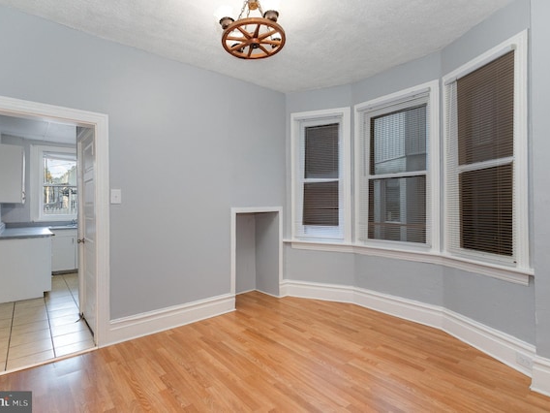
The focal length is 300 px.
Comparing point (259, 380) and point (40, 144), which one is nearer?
point (259, 380)

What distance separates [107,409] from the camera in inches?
75.8

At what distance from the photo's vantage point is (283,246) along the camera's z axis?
4.30 meters

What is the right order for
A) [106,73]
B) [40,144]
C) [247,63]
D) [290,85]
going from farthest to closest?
[40,144] → [290,85] → [247,63] → [106,73]

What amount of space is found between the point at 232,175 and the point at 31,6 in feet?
7.50

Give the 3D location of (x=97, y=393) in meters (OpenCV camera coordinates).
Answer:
(-1.23, 1.29, 2.10)

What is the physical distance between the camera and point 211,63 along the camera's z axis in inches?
131

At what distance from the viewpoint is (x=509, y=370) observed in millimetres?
2327

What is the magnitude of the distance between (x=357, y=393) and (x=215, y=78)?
11.2ft

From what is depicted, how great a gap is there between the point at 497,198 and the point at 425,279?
1.14m

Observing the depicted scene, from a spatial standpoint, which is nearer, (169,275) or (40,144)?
(169,275)

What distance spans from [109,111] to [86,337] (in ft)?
7.32

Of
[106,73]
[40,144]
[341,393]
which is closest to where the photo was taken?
[341,393]

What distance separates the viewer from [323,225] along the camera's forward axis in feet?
13.6

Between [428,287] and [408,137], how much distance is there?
1678mm

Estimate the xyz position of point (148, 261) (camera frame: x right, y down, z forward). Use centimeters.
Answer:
(-128, 55, 307)

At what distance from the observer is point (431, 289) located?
322cm

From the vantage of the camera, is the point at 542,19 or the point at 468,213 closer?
the point at 542,19

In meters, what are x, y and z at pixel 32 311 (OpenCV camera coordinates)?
(-3.03, 1.31, 3.78)

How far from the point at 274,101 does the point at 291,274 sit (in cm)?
244

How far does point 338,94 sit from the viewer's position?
4.02 meters

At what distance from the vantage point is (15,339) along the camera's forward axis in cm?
294

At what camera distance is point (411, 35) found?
282cm
